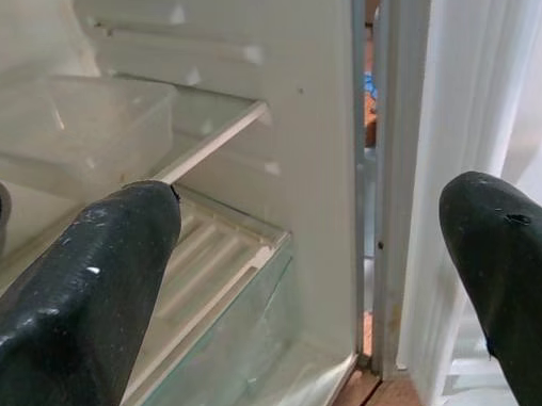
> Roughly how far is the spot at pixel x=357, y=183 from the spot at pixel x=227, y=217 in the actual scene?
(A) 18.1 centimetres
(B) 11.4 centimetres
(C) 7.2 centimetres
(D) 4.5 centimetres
(A) 18.1 centimetres
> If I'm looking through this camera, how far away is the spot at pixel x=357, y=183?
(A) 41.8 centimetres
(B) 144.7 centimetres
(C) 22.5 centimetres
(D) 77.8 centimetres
(A) 41.8 centimetres
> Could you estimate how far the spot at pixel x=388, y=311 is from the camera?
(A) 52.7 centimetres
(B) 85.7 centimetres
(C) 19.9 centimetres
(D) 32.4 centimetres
(A) 52.7 centimetres
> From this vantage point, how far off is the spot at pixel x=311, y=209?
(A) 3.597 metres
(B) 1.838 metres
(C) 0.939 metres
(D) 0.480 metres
(D) 0.480 metres
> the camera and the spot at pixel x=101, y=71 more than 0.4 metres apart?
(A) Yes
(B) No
(A) Yes
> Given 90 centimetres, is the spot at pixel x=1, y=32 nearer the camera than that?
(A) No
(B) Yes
(B) Yes
